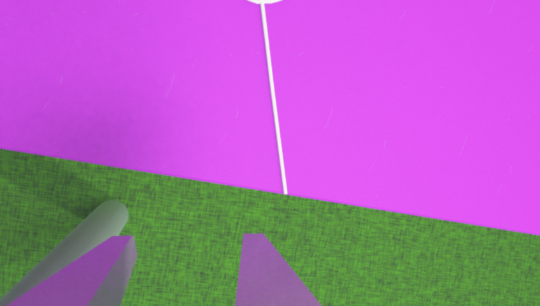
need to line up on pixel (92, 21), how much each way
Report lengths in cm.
Left 13.4 centimeters, then up 2.8 centimeters.

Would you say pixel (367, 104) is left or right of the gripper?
Right.

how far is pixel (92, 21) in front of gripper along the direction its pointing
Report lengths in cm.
Around 27.6 centimeters.

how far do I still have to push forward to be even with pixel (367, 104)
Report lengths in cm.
Around 29.8 centimeters.

